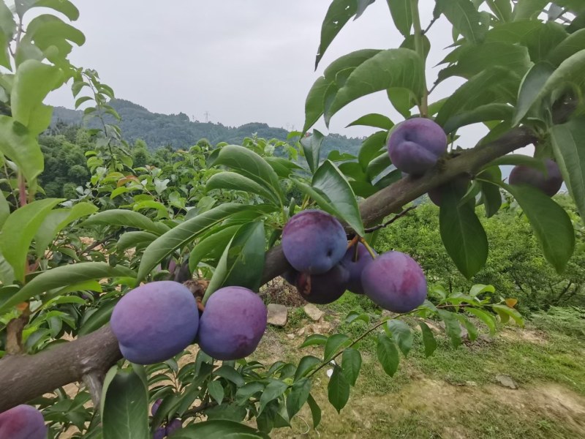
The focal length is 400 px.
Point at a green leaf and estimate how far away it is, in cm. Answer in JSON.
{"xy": [185, 235], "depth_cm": 25.7}
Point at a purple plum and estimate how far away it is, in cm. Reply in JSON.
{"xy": [155, 321], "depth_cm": 23.0}
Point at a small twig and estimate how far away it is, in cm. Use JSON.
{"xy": [390, 220], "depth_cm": 31.4}
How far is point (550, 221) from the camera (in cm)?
28.9
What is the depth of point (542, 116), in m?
0.257
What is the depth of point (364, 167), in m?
0.361
